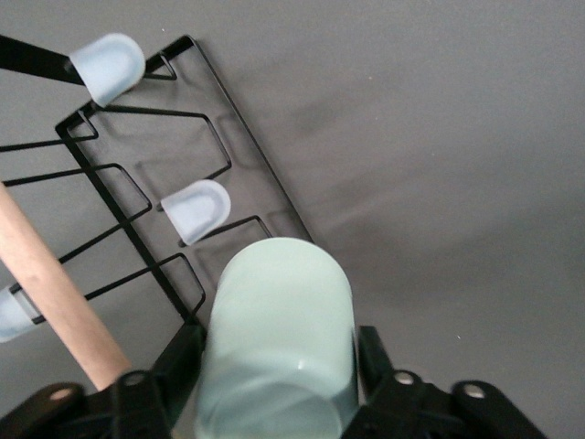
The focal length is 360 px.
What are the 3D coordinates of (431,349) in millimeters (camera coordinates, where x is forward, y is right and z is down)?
(312, 122, 115)

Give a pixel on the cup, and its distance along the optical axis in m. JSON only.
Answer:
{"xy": [279, 311], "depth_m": 0.132}

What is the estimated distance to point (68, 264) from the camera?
12.13 inches

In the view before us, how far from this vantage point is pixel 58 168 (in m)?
0.289

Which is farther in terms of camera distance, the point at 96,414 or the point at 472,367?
the point at 472,367

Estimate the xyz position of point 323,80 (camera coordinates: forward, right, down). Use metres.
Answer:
(0.267, 0.021, -0.106)

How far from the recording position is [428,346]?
31.2cm

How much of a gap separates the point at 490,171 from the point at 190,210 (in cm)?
24.2

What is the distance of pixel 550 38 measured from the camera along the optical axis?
25.7 centimetres

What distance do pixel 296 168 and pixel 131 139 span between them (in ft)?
0.441

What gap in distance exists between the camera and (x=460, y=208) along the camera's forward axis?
28.5 cm

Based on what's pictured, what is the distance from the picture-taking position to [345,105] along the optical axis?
271mm

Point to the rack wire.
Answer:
(244,127)

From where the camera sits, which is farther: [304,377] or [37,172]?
[37,172]

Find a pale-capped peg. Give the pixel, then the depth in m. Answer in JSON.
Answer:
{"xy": [196, 210], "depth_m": 0.140}

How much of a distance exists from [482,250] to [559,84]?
0.449 ft

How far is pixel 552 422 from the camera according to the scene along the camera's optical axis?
1.063 ft

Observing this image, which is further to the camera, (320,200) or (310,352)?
(320,200)

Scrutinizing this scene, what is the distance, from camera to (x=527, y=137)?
27.2cm

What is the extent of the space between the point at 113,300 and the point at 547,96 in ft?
1.284
